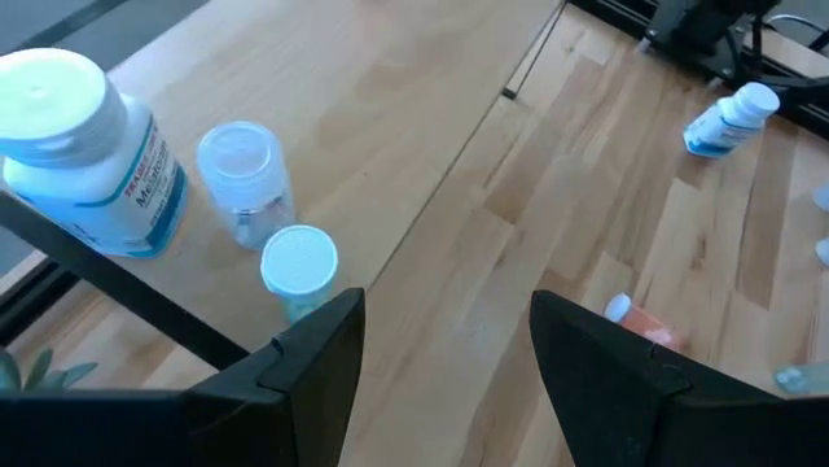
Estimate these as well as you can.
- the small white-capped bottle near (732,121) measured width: 5 centimeters
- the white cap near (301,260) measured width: 3 centimeters
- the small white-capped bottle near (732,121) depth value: 45 centimeters
